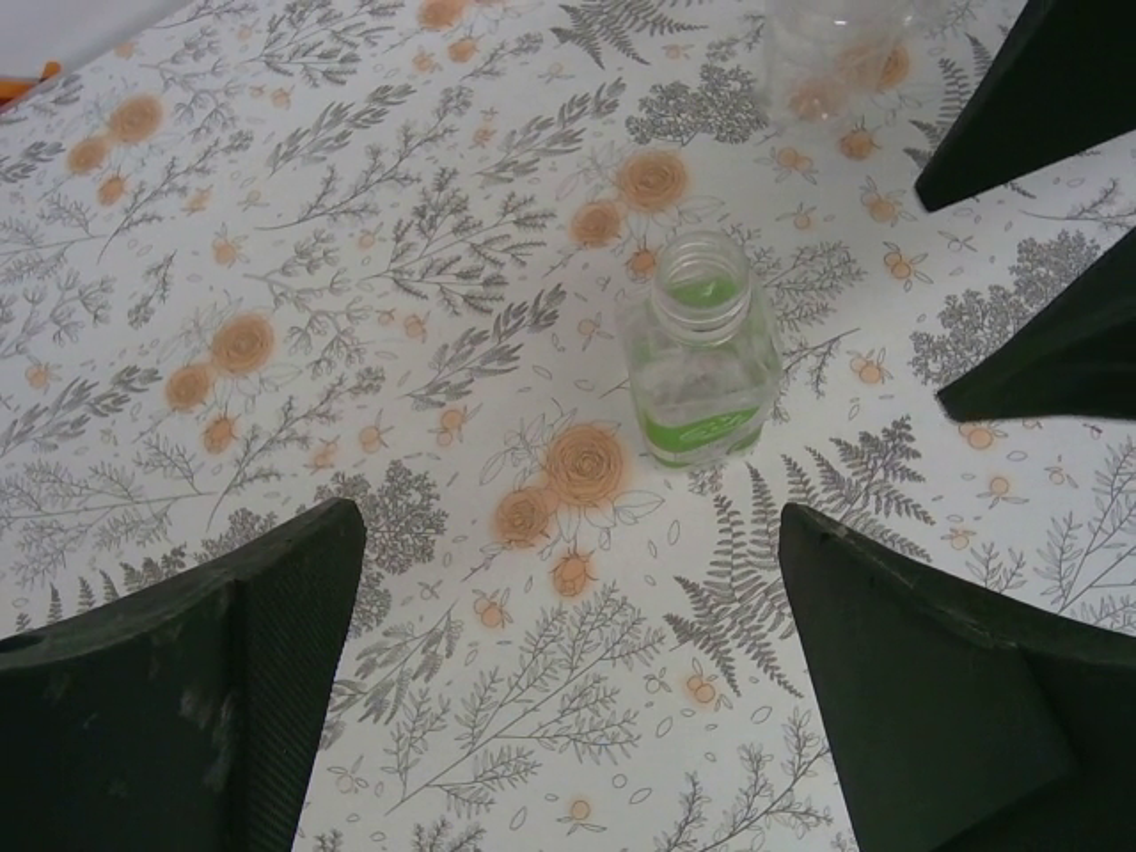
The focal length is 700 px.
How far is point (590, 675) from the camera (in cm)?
33.6
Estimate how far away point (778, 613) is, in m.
0.331
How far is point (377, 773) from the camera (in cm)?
33.9
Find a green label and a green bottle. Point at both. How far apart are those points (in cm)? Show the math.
Green label: at (677, 439), depth ≈ 28.1 cm
Green bottle: at (696, 332), depth ≈ 22.1 cm
Difference across the image ≈ 3.5 cm
Depth difference = 28.1 - 22.1 = 6.0 cm
Distance = √(difference across the image² + depth difference²) = √(3.5² + 6.0²) = 6.9 cm
